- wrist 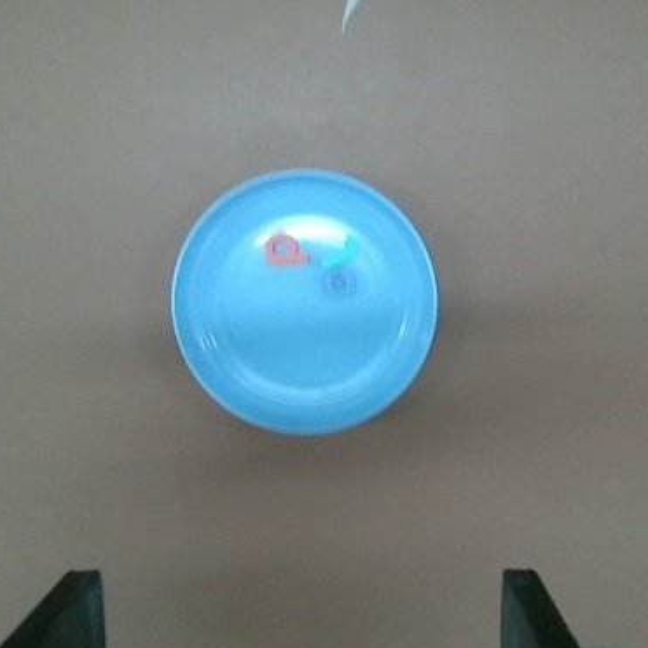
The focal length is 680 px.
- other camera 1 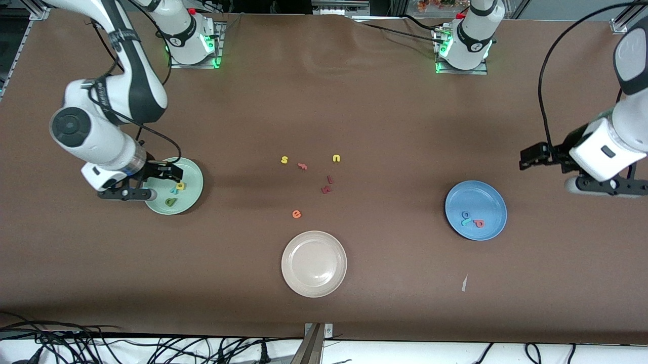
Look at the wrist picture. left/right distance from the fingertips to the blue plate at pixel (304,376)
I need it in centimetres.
Probably 2.4cm to the left.

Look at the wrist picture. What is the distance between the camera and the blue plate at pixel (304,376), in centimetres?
It's 53.0cm away.

